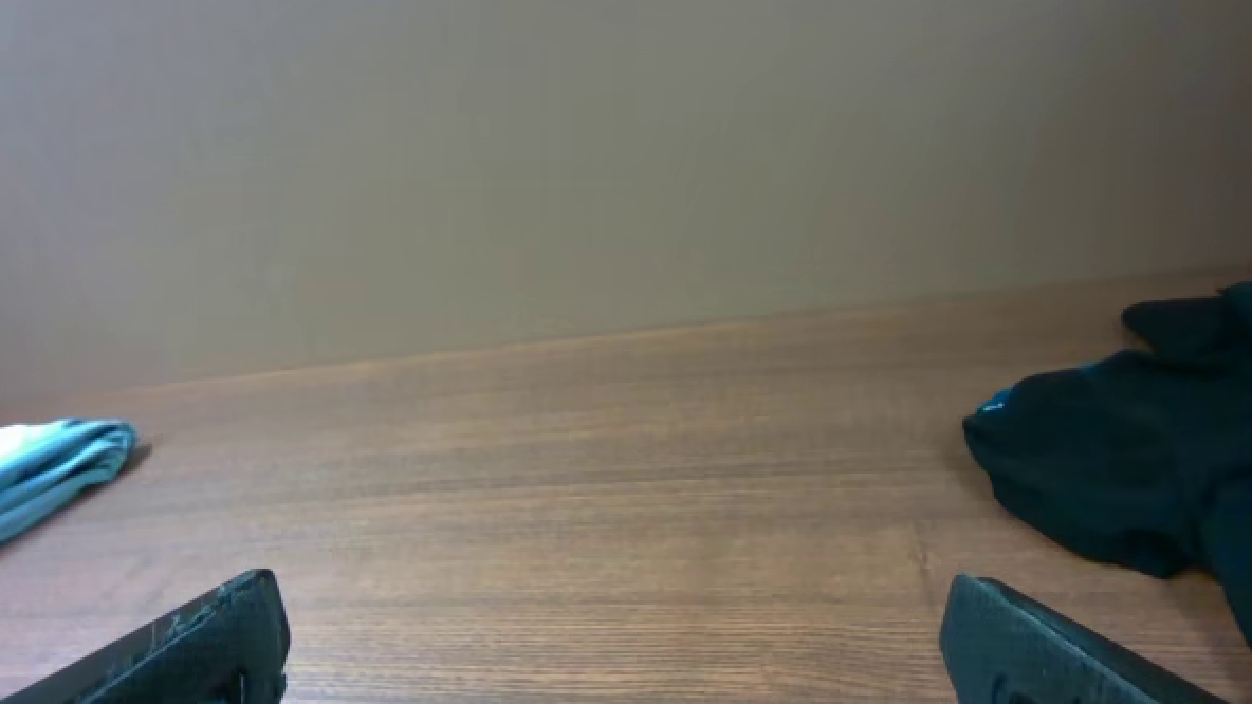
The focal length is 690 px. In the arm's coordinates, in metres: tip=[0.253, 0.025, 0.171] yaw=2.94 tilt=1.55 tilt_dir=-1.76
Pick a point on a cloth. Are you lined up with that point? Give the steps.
Cloth: pixel (1140, 451)
Where the gripper would land if lowered straight down: below the picture
Offset right in the picture: about 0.229 m
Offset up in the picture: about 0.217 m
Picture right, in the arm's axes = (cos(yaw), sin(yaw)) = (cos(2.94), sin(2.94)) = (-0.980, 0.200)
Picture up, in the arm's axes = (-sin(yaw), cos(yaw)) = (-0.200, -0.980)
Move = offset right * picture right + offset up * picture up = 0.229 * (-0.980, 0.200) + 0.217 * (-0.200, -0.980) = (-0.268, -0.167) m
New position = tip + move = (0.253, 0.025) + (-0.268, -0.167) = (-0.015, -0.142) m
Distance to move = sqrt((-0.268)^2 + (-0.167)^2) = 0.316 m
Lined up (within 0.02 m)? 0.316 >= 0.02, so no
